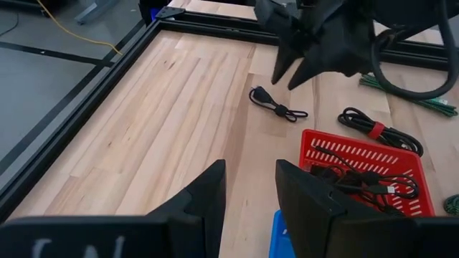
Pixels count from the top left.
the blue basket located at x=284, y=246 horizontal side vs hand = right
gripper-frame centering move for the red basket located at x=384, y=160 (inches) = right: 7.8; down: 3.5
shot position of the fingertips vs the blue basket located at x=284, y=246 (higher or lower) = higher
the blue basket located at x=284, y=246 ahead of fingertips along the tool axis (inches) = 4.8
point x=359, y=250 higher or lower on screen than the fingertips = lower
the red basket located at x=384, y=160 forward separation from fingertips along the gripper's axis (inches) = 7.4
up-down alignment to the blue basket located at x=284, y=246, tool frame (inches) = down: 6.8
